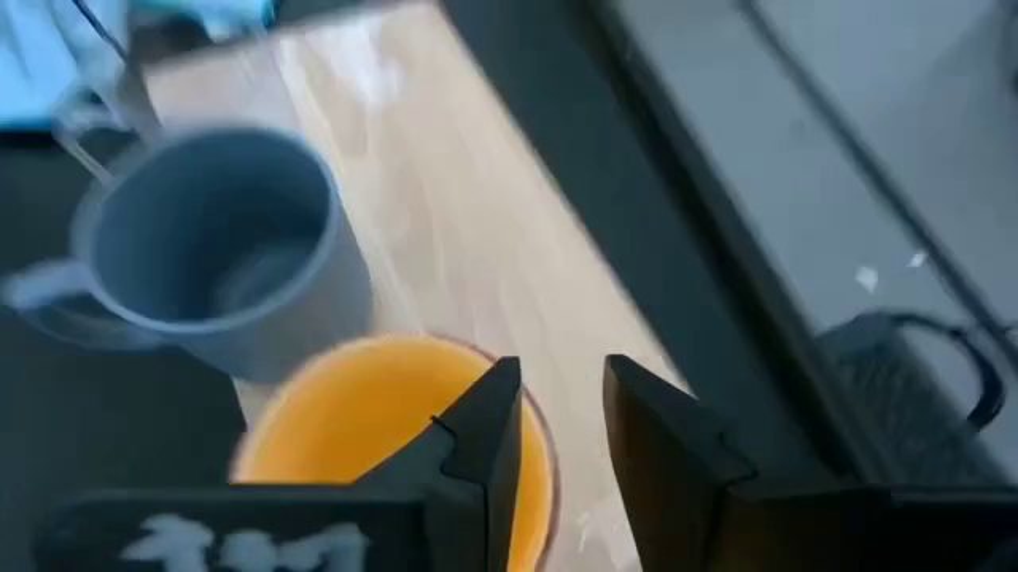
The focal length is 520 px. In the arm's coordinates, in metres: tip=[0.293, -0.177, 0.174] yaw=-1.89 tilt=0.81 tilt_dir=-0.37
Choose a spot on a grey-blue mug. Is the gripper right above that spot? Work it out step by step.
Grey-blue mug: pixel (215, 255)
Where the gripper would land: (513, 476)
Gap right in the picture ≈ -0.141 m
Gap up in the picture ≈ 0.086 m
Picture right, in the arm's axes = (cos(yaw), sin(yaw)) = (cos(-1.89), sin(-1.89)) = (-0.314, -0.949)
Picture up, in the arm's axes = (-sin(yaw), cos(yaw)) = (0.949, -0.314)
Move = gap right × picture right + gap up × picture up = -0.141 × (-0.314, -0.949) + 0.086 × (0.949, -0.314) = (0.126, 0.107) m
New position = tip + move = (0.293, -0.177) + (0.126, 0.107) = (0.419, -0.070) m
Length of the move = √(0.126² + 0.107²) = 0.165 m
Lined up (within 0.02 m)? 0.165 ≥ 0.02, so no
